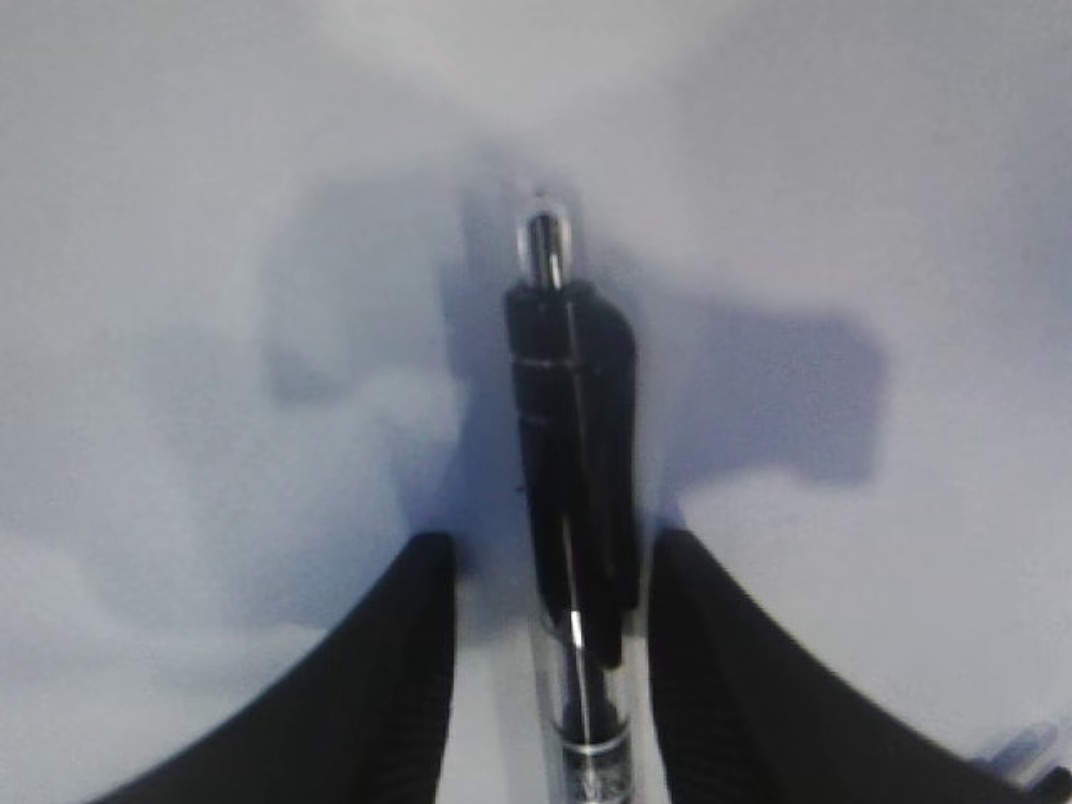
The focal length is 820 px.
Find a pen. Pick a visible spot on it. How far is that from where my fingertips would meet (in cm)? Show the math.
Where the fingertips would meet: pixel (552, 590), depth ≈ 12.0 cm
Pen: pixel (572, 342), depth ≈ 9.9 cm
Ahead = object depth - fingertip depth = 9.9 - 12.0 = -2.1 cm
Right of the fingertips ≈ 0.2 cm
Down from the fingertips ≈ -3.5 cm
Distance = √(ahead² + right² + down²) = √((-2.1)² + 0.2² + (-3.5)²) = 4.1 cm
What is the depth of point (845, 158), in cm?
10.1
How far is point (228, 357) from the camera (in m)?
0.11
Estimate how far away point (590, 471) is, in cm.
10.5
